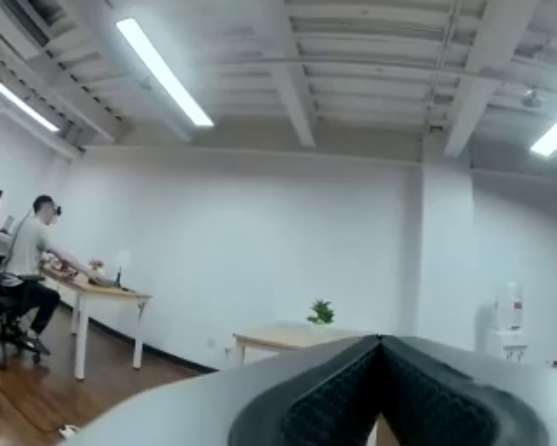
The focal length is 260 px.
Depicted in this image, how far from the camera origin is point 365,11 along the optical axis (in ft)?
4.71

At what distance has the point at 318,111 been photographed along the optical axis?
271.0 cm

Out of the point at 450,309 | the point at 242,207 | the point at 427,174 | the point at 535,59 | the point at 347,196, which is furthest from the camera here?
the point at 242,207

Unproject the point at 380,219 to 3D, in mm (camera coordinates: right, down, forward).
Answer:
(1024, -25, 2534)

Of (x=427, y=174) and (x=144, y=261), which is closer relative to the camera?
(x=427, y=174)

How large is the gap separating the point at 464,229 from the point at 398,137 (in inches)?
50.00

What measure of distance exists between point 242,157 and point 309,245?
4.505 ft

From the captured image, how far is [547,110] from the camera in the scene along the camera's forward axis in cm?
144.1

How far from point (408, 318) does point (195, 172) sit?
2958mm

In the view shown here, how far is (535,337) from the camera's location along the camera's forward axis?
168.0 cm

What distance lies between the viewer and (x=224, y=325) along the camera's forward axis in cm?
282.5

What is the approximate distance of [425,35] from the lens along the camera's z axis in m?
1.41

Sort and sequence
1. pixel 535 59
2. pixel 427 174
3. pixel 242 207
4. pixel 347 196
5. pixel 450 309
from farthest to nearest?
pixel 242 207 → pixel 347 196 → pixel 427 174 → pixel 450 309 → pixel 535 59

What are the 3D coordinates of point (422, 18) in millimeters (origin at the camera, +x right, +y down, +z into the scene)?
(876, -1442, 1301)

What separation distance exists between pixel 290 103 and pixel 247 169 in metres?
1.11

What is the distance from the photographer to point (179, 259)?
124.89 inches

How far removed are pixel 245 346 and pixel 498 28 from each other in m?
2.54

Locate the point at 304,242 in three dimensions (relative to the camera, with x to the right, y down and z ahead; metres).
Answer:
(0.260, 0.198, 2.742)

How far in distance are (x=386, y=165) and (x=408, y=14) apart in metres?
1.60

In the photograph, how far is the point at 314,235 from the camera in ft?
8.94

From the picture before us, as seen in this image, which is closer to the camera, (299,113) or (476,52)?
(476,52)

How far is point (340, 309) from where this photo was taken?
2475mm

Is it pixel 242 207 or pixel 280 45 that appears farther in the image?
pixel 242 207
